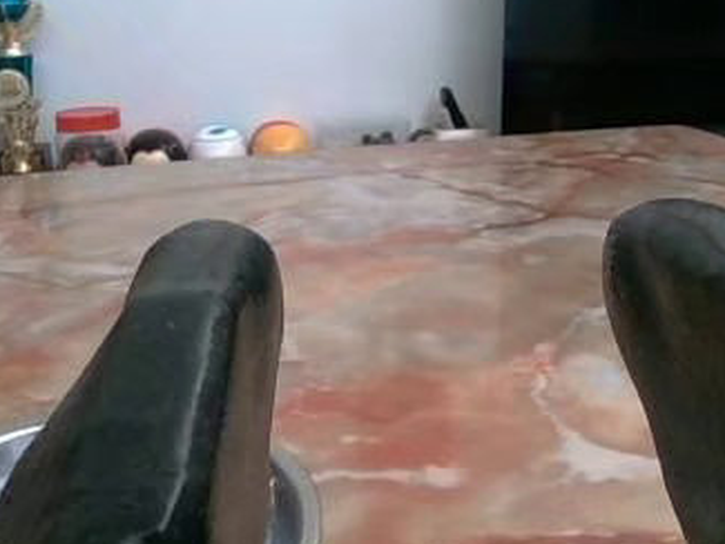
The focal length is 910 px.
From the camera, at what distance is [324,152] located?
3.166ft

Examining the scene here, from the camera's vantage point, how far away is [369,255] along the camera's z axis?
2.065 feet

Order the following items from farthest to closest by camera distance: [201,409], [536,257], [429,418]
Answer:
[536,257] → [429,418] → [201,409]

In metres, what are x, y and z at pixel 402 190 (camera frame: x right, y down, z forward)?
(0.035, -0.072, 0.806)

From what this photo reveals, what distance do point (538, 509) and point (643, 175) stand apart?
1.830 ft

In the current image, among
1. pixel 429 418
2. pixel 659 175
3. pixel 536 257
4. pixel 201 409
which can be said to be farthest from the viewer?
pixel 659 175

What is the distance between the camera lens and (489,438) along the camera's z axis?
0.384 m

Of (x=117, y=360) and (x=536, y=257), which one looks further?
(x=536, y=257)

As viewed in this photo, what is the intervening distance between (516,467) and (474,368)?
0.091m

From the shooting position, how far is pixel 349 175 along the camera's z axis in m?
0.868

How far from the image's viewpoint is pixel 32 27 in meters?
1.412

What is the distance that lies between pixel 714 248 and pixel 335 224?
62.7cm

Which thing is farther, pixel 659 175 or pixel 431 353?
pixel 659 175

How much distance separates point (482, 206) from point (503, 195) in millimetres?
38

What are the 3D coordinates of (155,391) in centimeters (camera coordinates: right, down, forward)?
(-1.5, 0.9, 6.4)

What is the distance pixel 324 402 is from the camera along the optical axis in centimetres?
42.0

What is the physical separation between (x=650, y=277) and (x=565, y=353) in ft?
1.240

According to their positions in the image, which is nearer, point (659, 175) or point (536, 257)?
point (536, 257)

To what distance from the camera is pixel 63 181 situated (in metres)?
0.874

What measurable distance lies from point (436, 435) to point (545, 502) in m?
0.064

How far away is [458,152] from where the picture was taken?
94.5 centimetres

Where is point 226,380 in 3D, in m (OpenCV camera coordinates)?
(-0.010, 0.008, 0.067)

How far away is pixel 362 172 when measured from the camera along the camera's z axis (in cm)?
87.6
